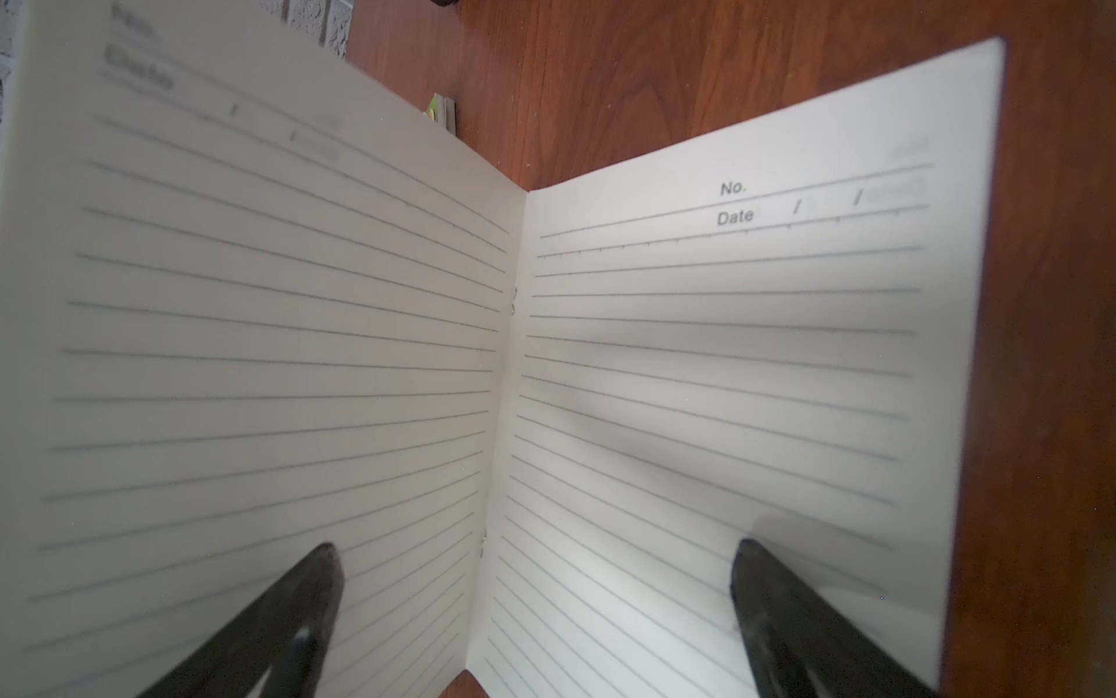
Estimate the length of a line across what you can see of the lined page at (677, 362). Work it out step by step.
Physical size ≈ 13.3 cm
Opposite edges: (513, 345), (965, 392)
Apparent size = √((965 - 513)² + (392 - 345)²) = 454 px
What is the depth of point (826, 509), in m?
0.086
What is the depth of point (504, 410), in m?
0.172
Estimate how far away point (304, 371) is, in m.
0.099
